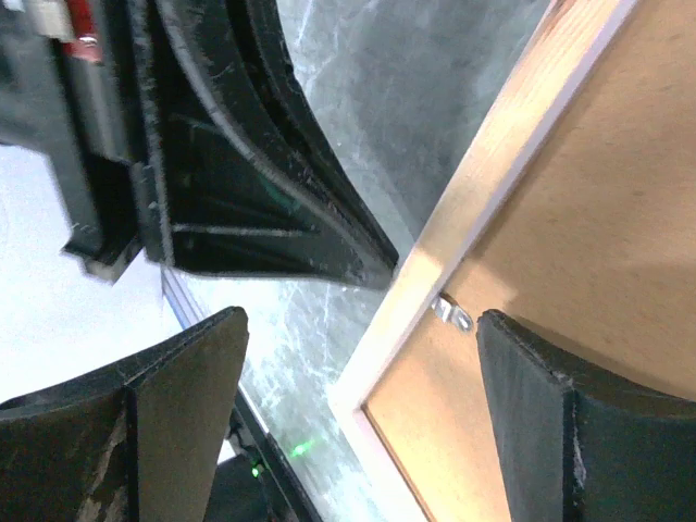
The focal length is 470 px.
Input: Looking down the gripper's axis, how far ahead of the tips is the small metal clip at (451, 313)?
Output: 1.5 cm
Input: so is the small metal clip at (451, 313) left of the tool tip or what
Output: no
